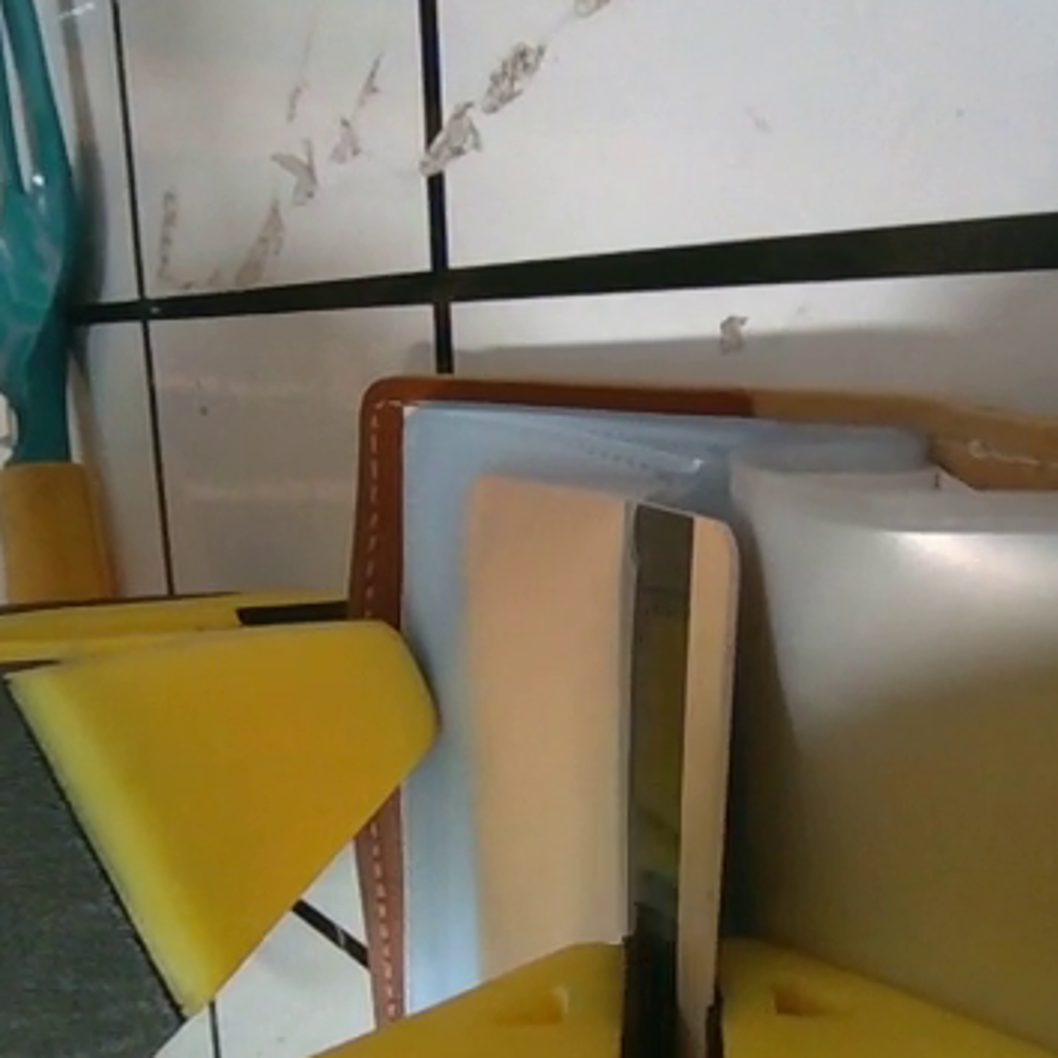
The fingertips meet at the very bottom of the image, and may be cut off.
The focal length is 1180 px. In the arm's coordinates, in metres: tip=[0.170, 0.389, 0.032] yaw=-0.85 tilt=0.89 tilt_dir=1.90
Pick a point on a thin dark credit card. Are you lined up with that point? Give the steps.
Thin dark credit card: pixel (661, 709)
Spot straight below the gripper: (848, 923)
Gap right in the image ≈ 0.003 m
Gap up in the image ≈ 0.025 m
Image right, in the arm's axes = (cos(yaw), sin(yaw)) = (cos(-0.85), sin(-0.85)) = (0.660, -0.751)
Image up, in the arm's axes = (-sin(yaw), cos(yaw)) = (0.751, 0.660)
Move = gap right × image right + gap up × image up = 0.003 × (0.660, -0.751) + 0.025 × (0.751, 0.660) = (0.021, 0.014) m
Goal = tip + move = (0.170, 0.389) + (0.021, 0.014) = (0.191, 0.403) m
Length of the move = √(0.021² + 0.014²) = 0.025 m
Lined up (within 0.02 m)? 0.025 ≥ 0.02, so no
